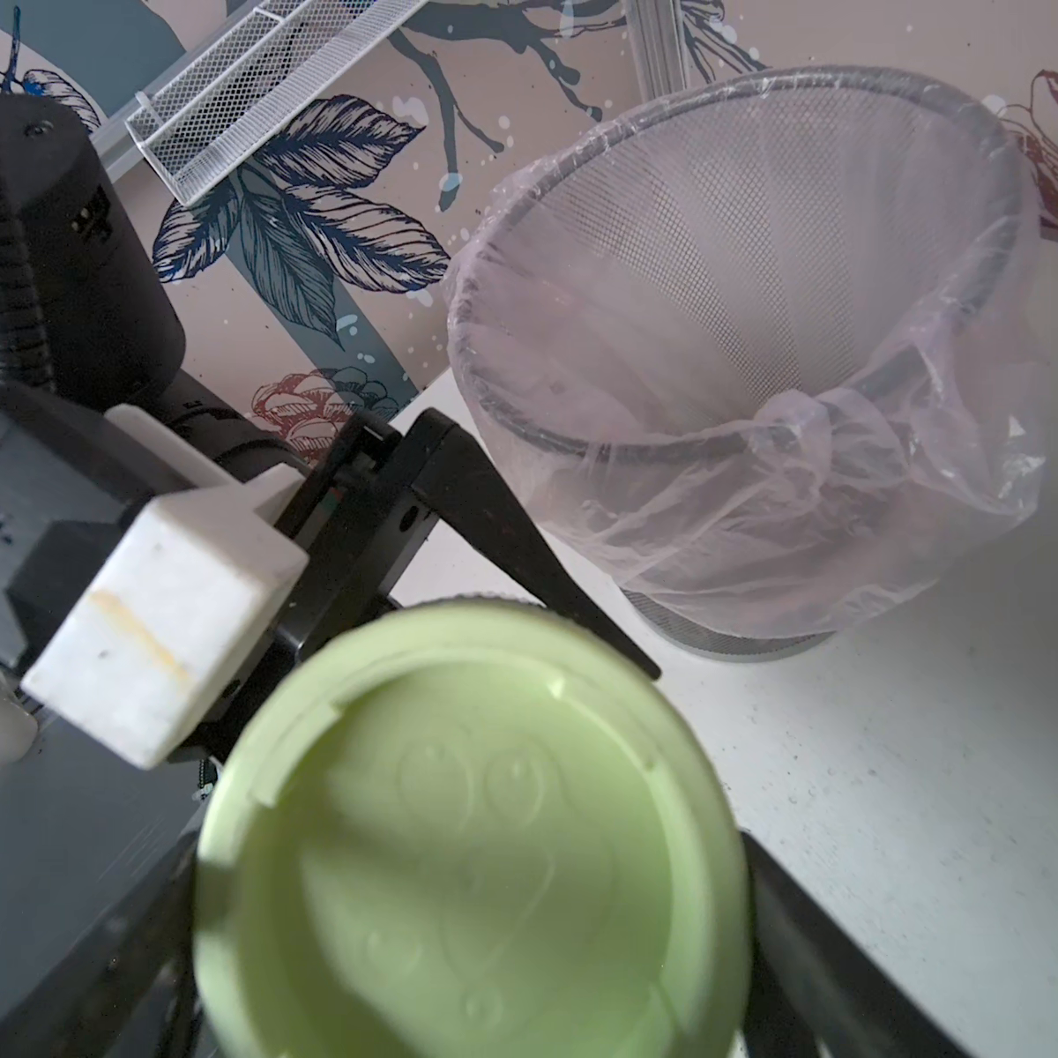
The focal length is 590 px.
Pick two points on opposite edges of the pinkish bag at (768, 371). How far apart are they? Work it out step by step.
True size ~ 27.8 cm
Edges: (694, 90), (837, 631)
Size in pixels = sqrt((837 - 694)**2 + (631 - 90)**2) = 560 px
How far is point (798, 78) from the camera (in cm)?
29.8
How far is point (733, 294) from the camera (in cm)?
39.9
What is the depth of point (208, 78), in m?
0.507
